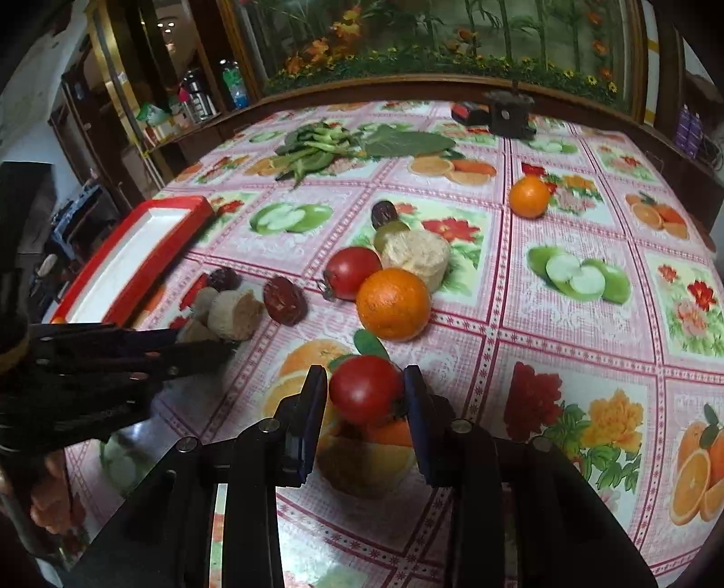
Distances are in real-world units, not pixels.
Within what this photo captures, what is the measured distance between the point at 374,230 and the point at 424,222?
38 mm

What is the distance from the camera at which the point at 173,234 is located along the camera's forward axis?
0.221 m

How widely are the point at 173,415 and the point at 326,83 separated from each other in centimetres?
133.3

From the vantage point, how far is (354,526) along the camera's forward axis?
0.299 feet

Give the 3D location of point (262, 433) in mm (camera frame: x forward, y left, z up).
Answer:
(73, 29, -39)

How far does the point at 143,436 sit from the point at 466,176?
0.340m

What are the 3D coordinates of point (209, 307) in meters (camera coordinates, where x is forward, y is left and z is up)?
(0.153, 0.092, -0.004)

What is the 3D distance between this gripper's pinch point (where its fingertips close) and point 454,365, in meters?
0.046

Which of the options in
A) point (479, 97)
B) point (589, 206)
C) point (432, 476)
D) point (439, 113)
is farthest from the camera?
point (479, 97)

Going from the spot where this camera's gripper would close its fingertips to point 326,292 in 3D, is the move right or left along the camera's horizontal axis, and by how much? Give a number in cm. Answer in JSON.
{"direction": "left", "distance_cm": 1.9}

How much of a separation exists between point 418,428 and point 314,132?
40.0 cm

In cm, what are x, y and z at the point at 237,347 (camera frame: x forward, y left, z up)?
(16.0, 7.6, -2.8)

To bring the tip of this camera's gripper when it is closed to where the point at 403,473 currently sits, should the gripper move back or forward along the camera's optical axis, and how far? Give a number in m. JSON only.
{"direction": "back", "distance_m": 0.026}

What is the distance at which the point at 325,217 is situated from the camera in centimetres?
22.2

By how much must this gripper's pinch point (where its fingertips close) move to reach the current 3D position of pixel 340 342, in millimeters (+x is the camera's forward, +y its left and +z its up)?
(21, 12, 15)

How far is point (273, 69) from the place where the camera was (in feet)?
3.254

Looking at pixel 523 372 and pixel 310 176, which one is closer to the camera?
pixel 523 372

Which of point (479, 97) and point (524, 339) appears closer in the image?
point (524, 339)

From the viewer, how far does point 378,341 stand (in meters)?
0.146

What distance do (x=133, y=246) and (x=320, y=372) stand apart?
371 millimetres

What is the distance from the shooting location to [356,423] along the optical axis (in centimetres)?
10.5

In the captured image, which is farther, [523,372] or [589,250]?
[589,250]

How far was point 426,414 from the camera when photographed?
0.083 metres

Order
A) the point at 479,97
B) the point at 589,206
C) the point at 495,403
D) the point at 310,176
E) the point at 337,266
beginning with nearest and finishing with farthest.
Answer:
1. the point at 495,403
2. the point at 337,266
3. the point at 589,206
4. the point at 310,176
5. the point at 479,97

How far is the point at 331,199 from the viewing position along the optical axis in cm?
23.8

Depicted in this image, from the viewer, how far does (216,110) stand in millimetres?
1215

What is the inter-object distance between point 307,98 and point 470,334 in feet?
4.370
